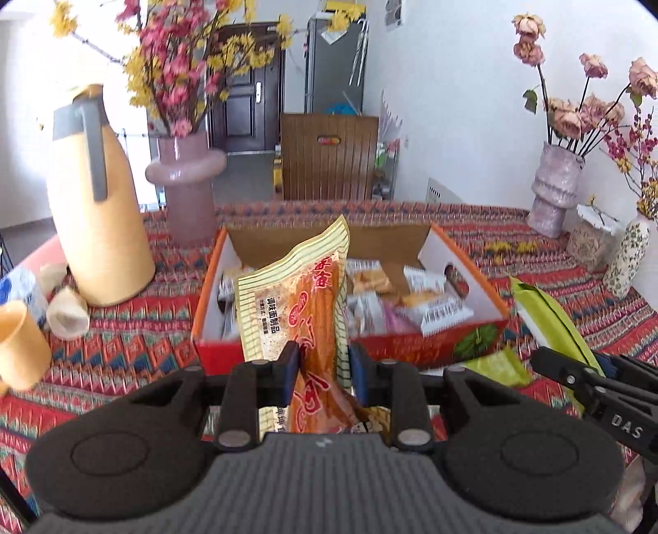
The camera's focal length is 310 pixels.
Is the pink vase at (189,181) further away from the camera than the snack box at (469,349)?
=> Yes.
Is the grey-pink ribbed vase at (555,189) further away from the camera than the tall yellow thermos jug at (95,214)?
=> Yes.
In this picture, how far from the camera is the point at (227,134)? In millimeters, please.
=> 4266
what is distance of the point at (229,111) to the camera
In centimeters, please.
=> 406.4
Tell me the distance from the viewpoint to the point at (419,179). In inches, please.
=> 68.2
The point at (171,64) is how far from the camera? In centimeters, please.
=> 28.9
